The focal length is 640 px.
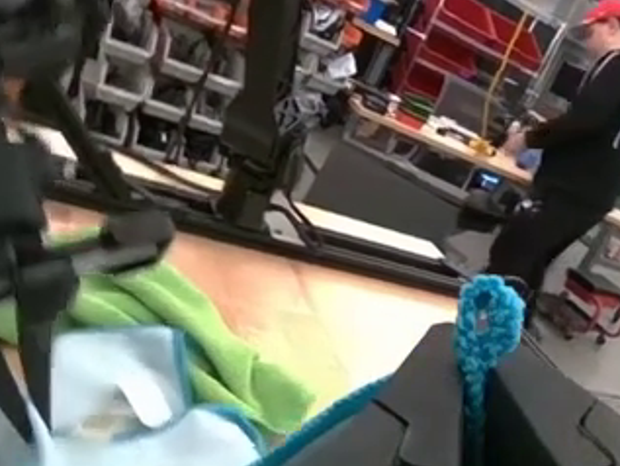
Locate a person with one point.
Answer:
(581, 130)

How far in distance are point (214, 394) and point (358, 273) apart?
39.0 cm

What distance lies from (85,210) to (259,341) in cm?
22.3

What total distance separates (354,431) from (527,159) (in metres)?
3.215

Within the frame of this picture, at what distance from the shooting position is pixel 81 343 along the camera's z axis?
449mm

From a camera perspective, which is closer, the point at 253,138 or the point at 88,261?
the point at 88,261

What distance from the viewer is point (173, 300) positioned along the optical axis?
1.649ft

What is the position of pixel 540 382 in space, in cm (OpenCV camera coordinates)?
(2.9, 1.9, 7.6)

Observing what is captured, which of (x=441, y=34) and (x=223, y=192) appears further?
(x=441, y=34)

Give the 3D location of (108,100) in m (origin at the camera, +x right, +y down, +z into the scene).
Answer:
(-0.676, -0.450, 2.277)

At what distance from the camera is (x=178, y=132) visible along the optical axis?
93.75 inches

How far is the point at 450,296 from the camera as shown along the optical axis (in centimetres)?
85.5

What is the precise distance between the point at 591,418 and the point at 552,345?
11.042 feet

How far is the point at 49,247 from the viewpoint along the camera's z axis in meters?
0.350

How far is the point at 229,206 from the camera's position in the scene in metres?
0.727

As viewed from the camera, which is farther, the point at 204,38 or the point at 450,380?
the point at 204,38

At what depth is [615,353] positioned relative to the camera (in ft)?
11.162

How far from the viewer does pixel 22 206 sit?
324 mm
